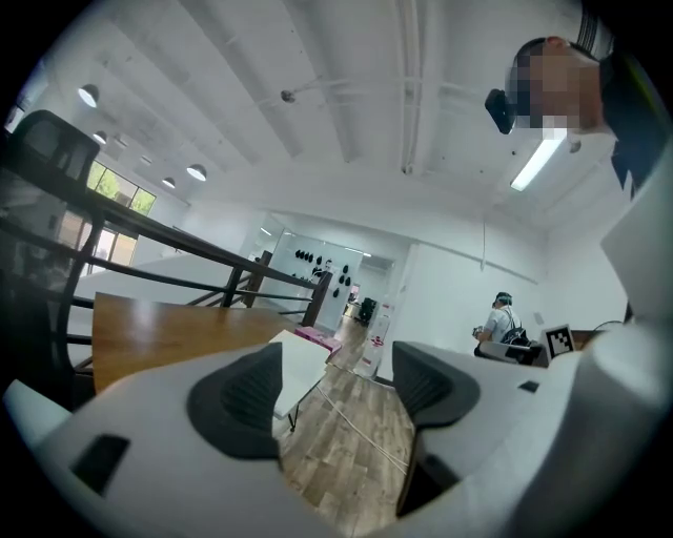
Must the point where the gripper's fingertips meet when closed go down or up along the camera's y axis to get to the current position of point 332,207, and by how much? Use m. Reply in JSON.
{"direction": "up", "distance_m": 1.102}

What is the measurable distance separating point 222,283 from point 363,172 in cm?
317.6

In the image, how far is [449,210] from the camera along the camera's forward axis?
218.8 centimetres

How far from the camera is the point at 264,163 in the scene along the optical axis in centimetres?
361.3

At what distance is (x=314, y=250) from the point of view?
4781 mm

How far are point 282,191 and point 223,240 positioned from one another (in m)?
1.99

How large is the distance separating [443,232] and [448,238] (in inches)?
4.46

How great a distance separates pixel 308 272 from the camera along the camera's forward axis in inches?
183.53

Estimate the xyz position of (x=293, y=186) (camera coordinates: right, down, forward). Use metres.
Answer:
(-0.905, -1.698, 3.063)

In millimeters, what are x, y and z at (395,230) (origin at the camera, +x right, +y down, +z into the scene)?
(902, -560, 2313)

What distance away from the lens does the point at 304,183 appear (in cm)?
300.7

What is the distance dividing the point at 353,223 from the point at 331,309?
260.0 cm

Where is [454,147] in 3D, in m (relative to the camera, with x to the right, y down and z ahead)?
(1.744, -1.775, 1.688)

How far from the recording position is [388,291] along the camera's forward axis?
3.79 m

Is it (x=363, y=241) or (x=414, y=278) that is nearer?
(x=414, y=278)

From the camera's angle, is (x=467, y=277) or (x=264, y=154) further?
(x=264, y=154)

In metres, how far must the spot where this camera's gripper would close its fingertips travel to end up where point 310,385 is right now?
0.43

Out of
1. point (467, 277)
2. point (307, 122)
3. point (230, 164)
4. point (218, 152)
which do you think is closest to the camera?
point (467, 277)

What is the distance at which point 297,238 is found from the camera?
5032mm

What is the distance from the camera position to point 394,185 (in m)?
2.52

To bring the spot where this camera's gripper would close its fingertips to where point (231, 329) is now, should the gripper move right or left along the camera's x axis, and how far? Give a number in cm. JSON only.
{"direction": "left", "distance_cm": 44.1}

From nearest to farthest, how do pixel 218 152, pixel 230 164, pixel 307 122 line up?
pixel 307 122 → pixel 218 152 → pixel 230 164

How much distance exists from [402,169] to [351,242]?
7.684 ft

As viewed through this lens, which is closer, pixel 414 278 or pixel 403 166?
pixel 414 278

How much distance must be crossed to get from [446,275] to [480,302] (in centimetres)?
66.9

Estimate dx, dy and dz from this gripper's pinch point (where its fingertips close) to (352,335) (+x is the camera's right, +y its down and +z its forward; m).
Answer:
(0.423, 1.831, 4.011)

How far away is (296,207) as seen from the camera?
9.511 feet
